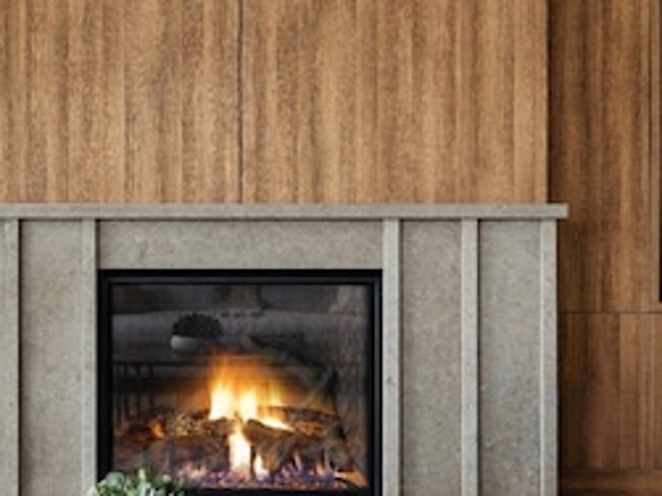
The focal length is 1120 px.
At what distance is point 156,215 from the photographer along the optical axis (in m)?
3.82

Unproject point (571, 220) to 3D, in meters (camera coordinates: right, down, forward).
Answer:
(0.90, -0.10, 4.36)

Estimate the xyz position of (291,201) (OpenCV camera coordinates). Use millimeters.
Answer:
(-143, -160, 3950)

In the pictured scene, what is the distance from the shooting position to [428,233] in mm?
3939

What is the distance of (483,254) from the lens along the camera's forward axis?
3.95m

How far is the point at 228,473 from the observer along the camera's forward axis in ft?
12.9

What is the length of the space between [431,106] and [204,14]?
86 cm

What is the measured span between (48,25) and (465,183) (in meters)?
1.57

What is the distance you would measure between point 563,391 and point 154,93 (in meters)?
1.91

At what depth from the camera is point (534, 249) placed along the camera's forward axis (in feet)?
13.0

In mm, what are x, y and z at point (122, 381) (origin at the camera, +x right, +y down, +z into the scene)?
(-739, 471, 3902)

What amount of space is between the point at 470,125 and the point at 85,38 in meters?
1.39

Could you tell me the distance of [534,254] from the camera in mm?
3964

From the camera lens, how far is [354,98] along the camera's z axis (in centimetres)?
399

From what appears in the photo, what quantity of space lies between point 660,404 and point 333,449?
1.31 metres

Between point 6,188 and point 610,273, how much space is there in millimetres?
2272

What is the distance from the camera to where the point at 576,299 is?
4.36 m

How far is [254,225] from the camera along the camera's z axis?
3.90 meters
